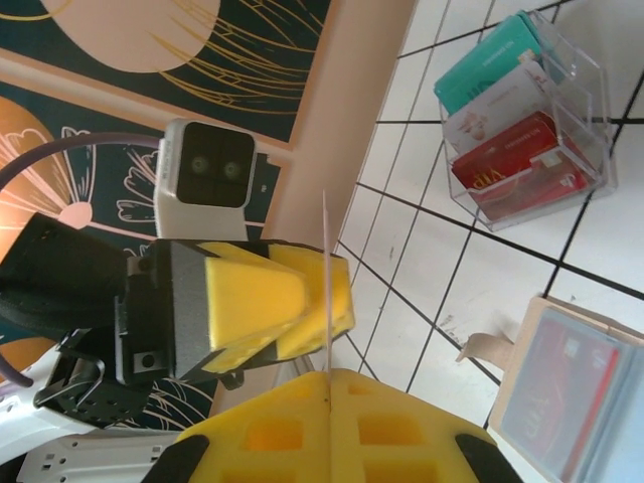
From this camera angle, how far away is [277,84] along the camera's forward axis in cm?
64.7

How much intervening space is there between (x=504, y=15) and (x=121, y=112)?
533 mm

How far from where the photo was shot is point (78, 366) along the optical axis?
27.7cm

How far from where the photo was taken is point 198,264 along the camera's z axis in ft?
0.50

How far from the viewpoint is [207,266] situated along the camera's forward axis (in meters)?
0.15

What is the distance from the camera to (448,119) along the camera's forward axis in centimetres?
33.4

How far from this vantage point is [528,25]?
0.27m

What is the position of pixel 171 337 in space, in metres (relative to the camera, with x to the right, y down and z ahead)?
(-0.069, 0.042, 0.183)

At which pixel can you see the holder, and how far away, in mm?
[579, 403], 232 mm

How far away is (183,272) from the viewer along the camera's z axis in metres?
0.16

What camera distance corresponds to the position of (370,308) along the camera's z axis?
50.9cm

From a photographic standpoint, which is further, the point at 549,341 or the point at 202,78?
the point at 202,78

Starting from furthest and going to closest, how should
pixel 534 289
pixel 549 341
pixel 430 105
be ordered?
pixel 430 105 → pixel 534 289 → pixel 549 341

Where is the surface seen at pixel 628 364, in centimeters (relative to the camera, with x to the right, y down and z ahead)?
(16.6, 6.4, 21.3)

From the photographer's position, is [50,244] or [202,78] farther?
[202,78]

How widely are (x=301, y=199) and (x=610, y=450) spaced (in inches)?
22.22

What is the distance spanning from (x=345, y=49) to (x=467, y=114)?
0.41m

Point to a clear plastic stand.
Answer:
(528, 111)

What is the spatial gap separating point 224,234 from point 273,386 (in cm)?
65.0
